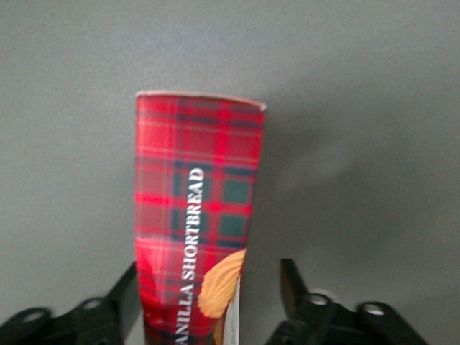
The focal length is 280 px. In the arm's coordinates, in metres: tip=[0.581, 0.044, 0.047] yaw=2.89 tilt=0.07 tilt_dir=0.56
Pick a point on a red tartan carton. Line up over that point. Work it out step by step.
Red tartan carton: at (198, 208)
Where the gripper would land: (217, 235)
Offset right in the image ≈ 0.004 m
Offset up in the image ≈ 0.056 m
Image right, in the arm's axes = (cos(yaw), sin(yaw)) = (cos(2.89), sin(2.89)) = (-0.969, 0.249)
Image up, in the arm's axes = (-sin(yaw), cos(yaw)) = (-0.249, -0.969)
Move = offset right * image right + offset up * image up = 0.004 * (-0.969, 0.249) + 0.056 * (-0.249, -0.969) = (-0.018, -0.053) m
New position = tip + move = (0.581, 0.044) + (-0.018, -0.053) = (0.563, -0.009) m
Length of the move = sqrt((-0.018)^2 + (-0.053)^2) = 0.056 m
Lined up to begin with (within 0.02 m)? 0.056 >= 0.02, so no
